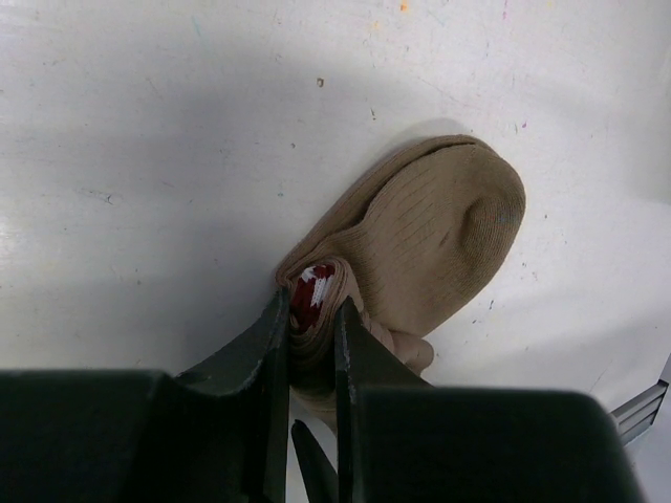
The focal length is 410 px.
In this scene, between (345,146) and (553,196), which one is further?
(553,196)

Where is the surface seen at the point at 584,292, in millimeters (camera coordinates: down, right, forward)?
(30, 194, 315)

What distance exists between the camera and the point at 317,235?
154mm

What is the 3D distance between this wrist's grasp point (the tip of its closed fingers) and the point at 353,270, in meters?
0.020

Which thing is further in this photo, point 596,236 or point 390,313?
point 596,236

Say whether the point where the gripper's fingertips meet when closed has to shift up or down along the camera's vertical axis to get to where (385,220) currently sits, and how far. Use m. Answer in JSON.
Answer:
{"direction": "up", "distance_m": 0.031}

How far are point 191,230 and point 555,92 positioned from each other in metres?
0.194

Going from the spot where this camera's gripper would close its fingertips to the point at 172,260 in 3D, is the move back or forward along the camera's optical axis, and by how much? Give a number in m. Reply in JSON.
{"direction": "back", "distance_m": 0.021}

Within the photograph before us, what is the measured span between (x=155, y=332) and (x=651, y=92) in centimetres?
33.0

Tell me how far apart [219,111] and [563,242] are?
240 millimetres

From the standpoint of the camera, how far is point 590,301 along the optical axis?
0.328m

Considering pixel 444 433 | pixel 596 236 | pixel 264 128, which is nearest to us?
pixel 444 433

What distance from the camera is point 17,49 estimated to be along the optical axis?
0.093m

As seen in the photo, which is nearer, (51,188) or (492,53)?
(51,188)

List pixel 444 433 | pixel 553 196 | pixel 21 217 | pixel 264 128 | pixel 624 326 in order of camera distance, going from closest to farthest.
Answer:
1. pixel 444 433
2. pixel 21 217
3. pixel 264 128
4. pixel 553 196
5. pixel 624 326

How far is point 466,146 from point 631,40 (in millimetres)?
161

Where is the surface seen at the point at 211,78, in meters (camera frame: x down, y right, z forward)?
(-0.051, -0.035, 0.117)

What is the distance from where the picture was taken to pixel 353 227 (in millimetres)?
154

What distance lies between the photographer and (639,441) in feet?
1.966

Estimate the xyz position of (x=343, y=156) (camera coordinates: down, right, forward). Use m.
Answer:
(-0.036, 0.003, 0.151)

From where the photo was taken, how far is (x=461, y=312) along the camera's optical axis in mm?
229

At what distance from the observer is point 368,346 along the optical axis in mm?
95

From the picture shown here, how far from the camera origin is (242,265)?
0.469 feet

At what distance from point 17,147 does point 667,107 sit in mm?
377

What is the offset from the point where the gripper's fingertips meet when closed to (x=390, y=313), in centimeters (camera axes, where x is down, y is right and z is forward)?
(0.7, 3.0, 2.4)

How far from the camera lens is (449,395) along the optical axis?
33mm

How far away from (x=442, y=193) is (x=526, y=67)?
0.081 m
